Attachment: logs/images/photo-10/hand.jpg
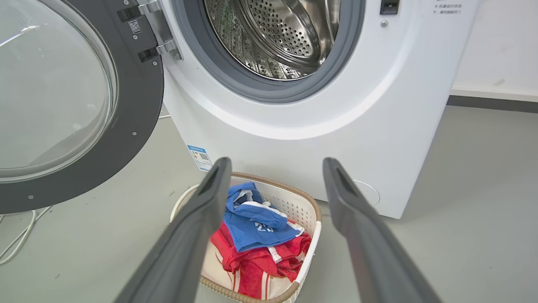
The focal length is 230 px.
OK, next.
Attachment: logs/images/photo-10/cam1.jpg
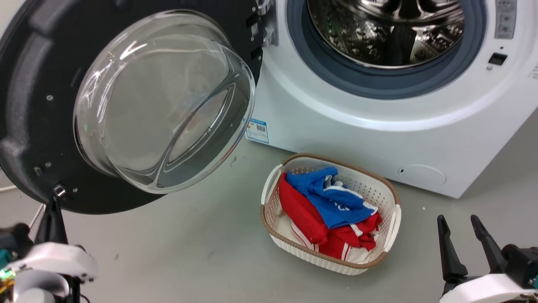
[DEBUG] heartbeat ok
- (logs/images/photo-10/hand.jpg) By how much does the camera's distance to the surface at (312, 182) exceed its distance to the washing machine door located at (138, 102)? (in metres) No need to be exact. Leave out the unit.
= 0.11
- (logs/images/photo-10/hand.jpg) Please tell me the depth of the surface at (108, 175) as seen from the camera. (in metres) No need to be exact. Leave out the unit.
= 0.48
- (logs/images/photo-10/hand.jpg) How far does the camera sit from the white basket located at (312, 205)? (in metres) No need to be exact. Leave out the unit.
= 0.48
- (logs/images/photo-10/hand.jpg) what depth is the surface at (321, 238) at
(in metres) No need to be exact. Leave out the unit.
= 0.57
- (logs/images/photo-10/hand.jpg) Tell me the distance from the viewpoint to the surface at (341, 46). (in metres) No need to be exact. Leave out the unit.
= 0.35
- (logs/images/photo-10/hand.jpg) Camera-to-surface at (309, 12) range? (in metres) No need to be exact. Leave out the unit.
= 0.67
